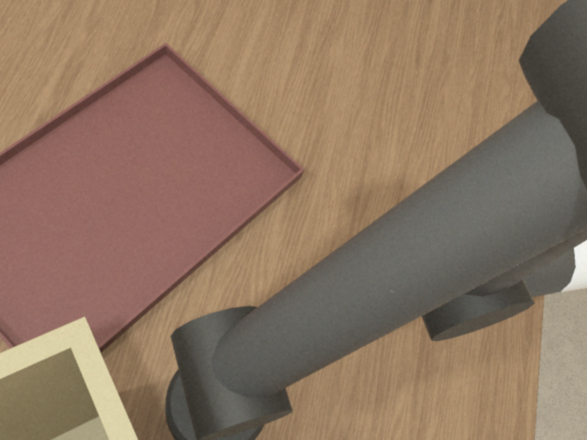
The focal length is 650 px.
How far does the tray located at x=104, y=204 lie from the point of view of this shot? -> 0.584 meters
How far does the point at x=501, y=390 lie from the point of view of this shot? -> 0.583 meters
How far does the point at x=224, y=270 lie from the point of view of this shot? -> 0.582 meters
How far does the point at x=84, y=220 lie from the point of view of this shot? -> 0.575 meters
How far does the point at x=441, y=390 lie from the point of view of this shot? -> 0.573 meters
How far does the point at x=449, y=432 lie from the point of view of this shot? -> 0.559 meters
What's the depth to the point at x=109, y=243? -> 0.570 meters
From this vantage point, how far off is the point at x=172, y=70? -> 0.659 meters
